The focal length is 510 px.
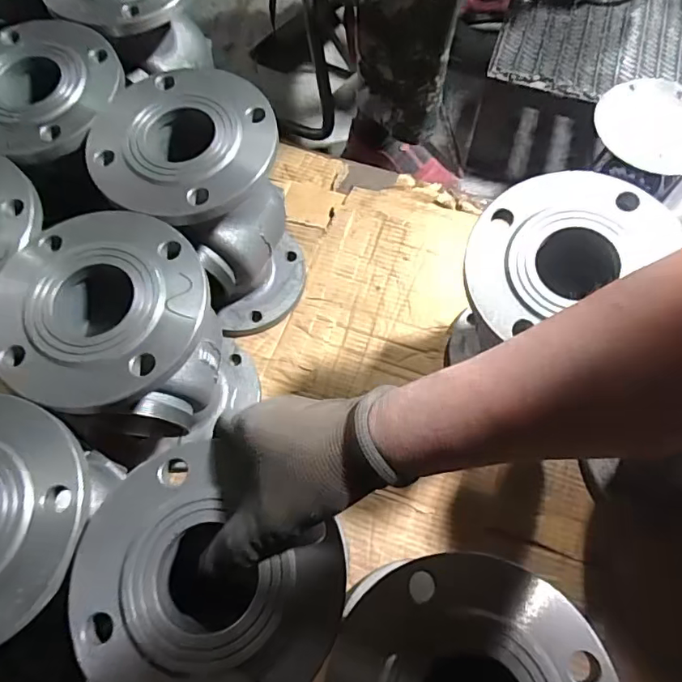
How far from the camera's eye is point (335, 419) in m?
0.313

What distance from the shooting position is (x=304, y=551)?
0.335m

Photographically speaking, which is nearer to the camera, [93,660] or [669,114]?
[93,660]

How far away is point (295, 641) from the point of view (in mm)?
315

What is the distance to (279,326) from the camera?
708mm

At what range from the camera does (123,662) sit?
31.1cm

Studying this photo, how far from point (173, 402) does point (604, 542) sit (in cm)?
47.8

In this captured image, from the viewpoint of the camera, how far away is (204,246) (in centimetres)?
54.7

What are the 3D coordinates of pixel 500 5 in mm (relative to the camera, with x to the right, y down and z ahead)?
(355, -749, 1147)

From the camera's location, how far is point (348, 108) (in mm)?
1034

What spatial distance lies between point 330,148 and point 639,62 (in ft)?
1.817

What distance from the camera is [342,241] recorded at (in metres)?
0.751

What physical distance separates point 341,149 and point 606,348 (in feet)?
2.988

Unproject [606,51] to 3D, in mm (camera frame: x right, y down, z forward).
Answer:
(433, -473, 839)

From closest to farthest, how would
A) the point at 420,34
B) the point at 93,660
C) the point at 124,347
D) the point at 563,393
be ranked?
the point at 563,393 < the point at 93,660 < the point at 124,347 < the point at 420,34

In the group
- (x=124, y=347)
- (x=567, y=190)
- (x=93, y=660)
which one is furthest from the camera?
(x=567, y=190)

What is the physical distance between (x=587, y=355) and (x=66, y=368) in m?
0.357

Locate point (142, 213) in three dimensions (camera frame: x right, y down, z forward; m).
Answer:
(-0.173, -0.111, 0.448)

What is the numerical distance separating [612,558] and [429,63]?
2.120 feet

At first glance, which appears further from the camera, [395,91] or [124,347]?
[395,91]

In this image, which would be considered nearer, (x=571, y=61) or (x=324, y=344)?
(x=324, y=344)

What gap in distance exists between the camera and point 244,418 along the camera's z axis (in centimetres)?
34.0

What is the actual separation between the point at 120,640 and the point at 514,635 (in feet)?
0.799
